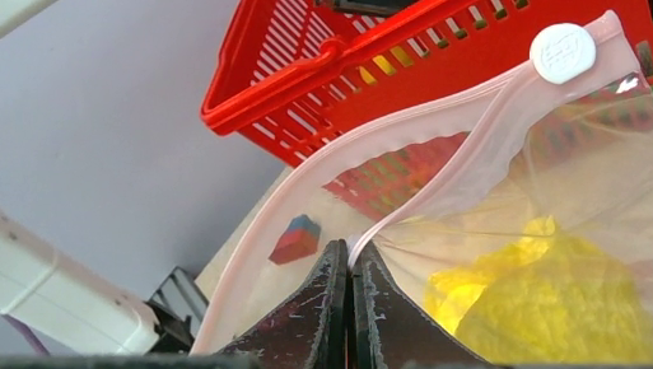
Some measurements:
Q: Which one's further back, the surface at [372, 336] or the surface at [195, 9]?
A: surface at [195, 9]
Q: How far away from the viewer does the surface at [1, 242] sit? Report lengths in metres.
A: 0.42
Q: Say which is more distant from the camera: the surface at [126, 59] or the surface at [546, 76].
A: surface at [126, 59]
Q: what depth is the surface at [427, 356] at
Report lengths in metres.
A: 0.08
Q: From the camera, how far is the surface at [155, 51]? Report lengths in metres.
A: 0.76
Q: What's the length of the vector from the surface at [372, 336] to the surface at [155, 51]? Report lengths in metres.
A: 0.74
